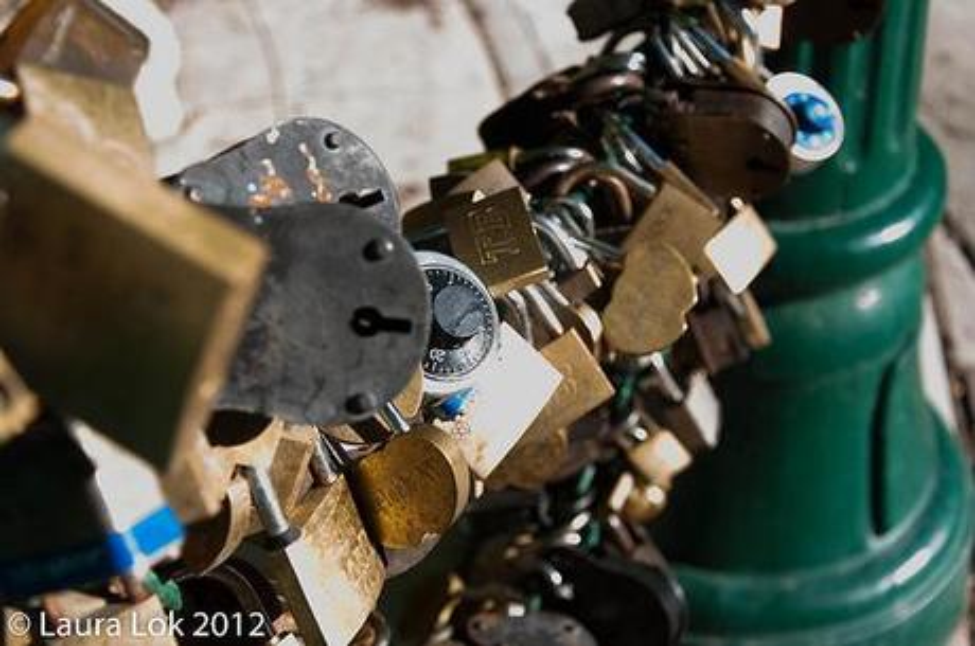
From where the picture was taken, the keyhole at pixel (x=378, y=323) is about 29.1 in away.
Relative to the camera, the surface at (x=545, y=532) sits at a depth of 45.8 in.
The combination dial at pixel (x=456, y=325) lies at roughly 34.8 in from the camera.
The segment joining the gold-colored lock at pixel (x=503, y=403) and the surface at (x=299, y=547) has a length of 4.0 in.
In this photo, of the gold-colored lock at pixel (x=503, y=403) and the surface at (x=641, y=477), the more distant one is the surface at (x=641, y=477).
The distance from the camera to the small padlock at pixel (x=412, y=488) comes out to 34.0 in.
Checking the padlock at pixel (x=295, y=172) against the surface at (x=706, y=200), the one with less depth is the padlock at pixel (x=295, y=172).
